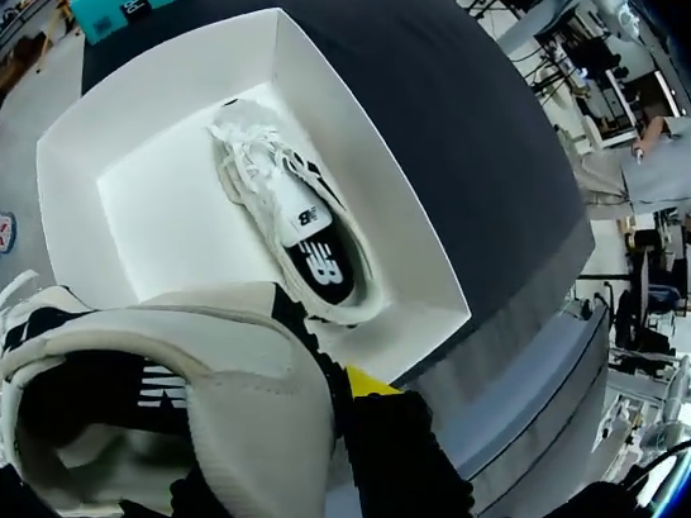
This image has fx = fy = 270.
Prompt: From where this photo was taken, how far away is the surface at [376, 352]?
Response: I'd say 9.6 inches.

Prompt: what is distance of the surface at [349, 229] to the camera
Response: It's about 9.9 inches away.

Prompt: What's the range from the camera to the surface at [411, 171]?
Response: Its depth is about 14.5 inches.

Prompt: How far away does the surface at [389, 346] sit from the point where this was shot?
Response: Somewhere near 9.6 inches.

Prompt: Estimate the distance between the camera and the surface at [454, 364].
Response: Close to 14.7 inches.

